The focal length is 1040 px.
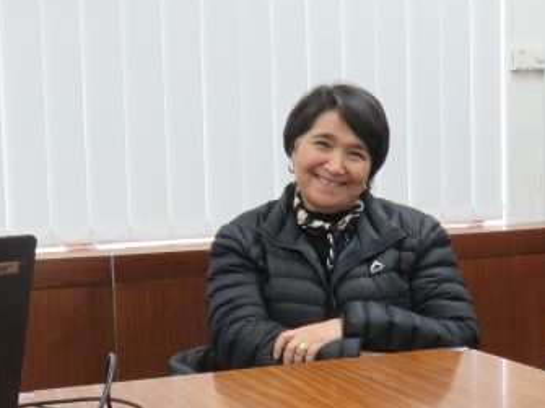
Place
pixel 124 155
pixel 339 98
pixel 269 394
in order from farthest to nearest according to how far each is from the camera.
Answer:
pixel 124 155 → pixel 339 98 → pixel 269 394

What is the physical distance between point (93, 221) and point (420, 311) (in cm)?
98

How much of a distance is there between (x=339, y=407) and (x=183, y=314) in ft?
4.67

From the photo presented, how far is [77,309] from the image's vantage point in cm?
263

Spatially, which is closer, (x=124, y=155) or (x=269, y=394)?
(x=269, y=394)

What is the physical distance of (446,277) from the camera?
91.9 inches

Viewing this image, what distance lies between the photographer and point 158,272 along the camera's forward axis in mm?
2708

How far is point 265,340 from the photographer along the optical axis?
2.12 meters

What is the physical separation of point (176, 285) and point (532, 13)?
1479 millimetres

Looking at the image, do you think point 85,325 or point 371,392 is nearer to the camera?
point 371,392

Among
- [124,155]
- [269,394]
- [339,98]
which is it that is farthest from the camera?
[124,155]

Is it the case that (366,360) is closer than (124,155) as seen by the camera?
Yes

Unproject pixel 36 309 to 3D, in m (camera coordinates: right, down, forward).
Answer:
(-0.59, 0.27, 2.60)

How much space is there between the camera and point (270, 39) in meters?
3.01

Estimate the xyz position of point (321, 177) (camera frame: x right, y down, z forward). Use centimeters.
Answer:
(11, -6, 237)

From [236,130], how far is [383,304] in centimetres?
89

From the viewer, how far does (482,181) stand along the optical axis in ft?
10.8

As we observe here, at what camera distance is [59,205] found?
2805 millimetres

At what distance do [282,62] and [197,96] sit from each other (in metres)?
0.27

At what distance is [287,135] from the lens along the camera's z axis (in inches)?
97.6

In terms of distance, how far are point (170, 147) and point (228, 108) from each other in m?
0.21

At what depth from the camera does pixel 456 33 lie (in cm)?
323

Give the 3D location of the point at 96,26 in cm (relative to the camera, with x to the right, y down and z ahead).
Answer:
(-47, -47, 283)
